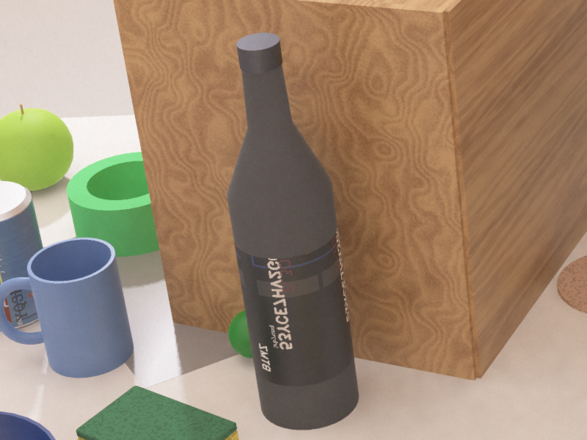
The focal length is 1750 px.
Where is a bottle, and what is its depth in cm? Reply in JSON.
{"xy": [288, 256], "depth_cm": 123.7}
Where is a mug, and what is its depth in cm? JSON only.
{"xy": [75, 307], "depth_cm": 137.8}
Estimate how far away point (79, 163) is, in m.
1.76
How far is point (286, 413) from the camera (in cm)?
130.7
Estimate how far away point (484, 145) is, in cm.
128.3
